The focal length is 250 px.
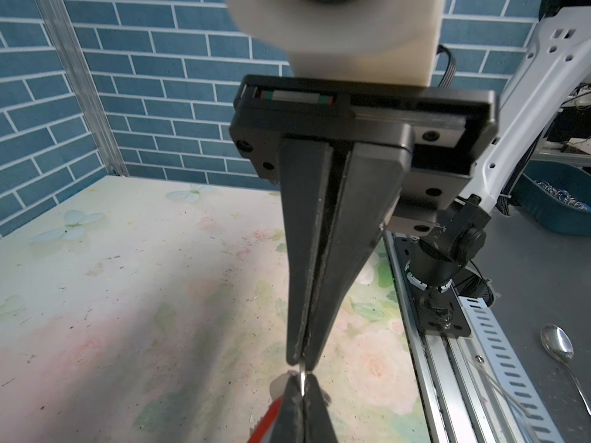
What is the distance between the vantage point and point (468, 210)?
29.2 centimetres

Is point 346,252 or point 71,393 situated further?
point 71,393

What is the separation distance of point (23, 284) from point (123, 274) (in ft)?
0.449

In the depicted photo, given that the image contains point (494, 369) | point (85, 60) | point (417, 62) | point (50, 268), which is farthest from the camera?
point (85, 60)

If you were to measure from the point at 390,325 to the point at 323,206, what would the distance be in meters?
0.315

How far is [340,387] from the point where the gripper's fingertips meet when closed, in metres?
0.223

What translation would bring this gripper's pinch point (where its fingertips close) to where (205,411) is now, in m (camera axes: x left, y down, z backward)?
(0.096, 0.129, -0.158)

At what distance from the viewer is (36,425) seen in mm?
238

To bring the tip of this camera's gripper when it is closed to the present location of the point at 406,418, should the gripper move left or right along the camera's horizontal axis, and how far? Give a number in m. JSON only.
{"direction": "right", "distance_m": 0.116}

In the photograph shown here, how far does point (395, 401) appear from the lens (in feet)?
0.864

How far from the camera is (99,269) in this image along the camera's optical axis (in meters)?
0.401

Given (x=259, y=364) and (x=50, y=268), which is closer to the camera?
(x=259, y=364)

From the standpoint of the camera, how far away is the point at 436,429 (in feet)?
0.790

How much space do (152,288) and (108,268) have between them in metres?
0.093

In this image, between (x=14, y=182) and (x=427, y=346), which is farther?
(x=14, y=182)

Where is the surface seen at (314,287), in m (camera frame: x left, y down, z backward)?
(-0.007, 0.023, -0.090)

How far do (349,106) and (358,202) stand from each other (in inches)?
1.27

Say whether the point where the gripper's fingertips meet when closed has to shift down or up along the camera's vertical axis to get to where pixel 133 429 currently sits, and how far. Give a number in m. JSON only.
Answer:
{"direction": "down", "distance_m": 0.135}

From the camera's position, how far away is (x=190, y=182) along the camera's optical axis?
2.326ft

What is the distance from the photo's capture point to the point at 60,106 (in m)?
0.575

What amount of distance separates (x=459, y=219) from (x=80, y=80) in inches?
31.36

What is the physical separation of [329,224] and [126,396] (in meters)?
0.309

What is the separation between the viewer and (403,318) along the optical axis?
359 millimetres

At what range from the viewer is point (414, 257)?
37.3 centimetres

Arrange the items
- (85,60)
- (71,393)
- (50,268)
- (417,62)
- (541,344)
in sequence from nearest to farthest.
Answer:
(417,62), (71,393), (541,344), (50,268), (85,60)

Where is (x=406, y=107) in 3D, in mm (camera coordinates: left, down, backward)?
(-39, -37, -88)

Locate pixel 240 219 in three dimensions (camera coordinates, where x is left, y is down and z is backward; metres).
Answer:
(0.114, -0.001, -0.523)
